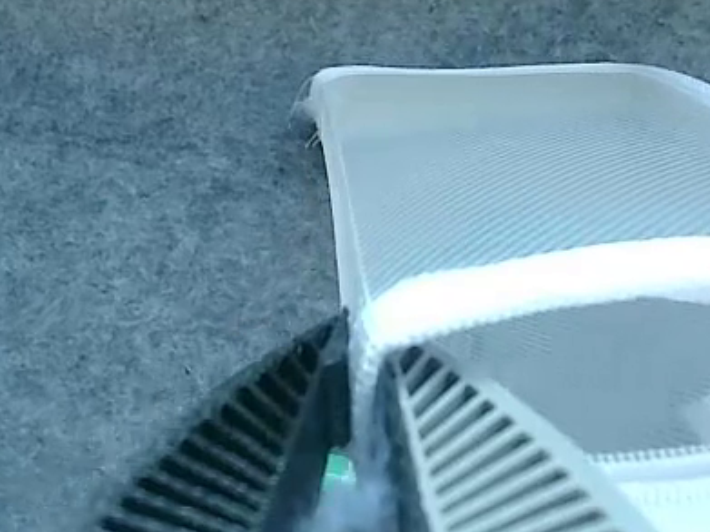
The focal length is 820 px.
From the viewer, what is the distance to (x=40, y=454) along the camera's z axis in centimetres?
29.8

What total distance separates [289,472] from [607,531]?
0.04 m

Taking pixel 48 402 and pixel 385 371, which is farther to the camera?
pixel 48 402

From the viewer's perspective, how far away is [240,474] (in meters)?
0.10

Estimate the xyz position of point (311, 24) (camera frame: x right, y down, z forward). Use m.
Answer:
(-0.017, -0.096, 0.320)

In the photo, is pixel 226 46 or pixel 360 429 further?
pixel 226 46

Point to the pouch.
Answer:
(596, 171)

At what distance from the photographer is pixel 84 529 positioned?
0.09m

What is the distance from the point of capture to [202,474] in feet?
0.33

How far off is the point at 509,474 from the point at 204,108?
0.814 ft

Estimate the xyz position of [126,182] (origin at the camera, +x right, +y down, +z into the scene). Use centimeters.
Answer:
(-8.7, -3.2, 31.3)

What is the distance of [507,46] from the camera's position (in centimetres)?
31.6

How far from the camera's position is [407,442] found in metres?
0.11

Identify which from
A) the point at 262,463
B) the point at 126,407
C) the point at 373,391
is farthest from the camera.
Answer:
the point at 126,407

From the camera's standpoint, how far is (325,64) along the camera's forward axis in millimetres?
318

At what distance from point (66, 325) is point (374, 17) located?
6.53 inches

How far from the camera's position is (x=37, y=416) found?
0.986 feet

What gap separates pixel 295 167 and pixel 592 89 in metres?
0.12
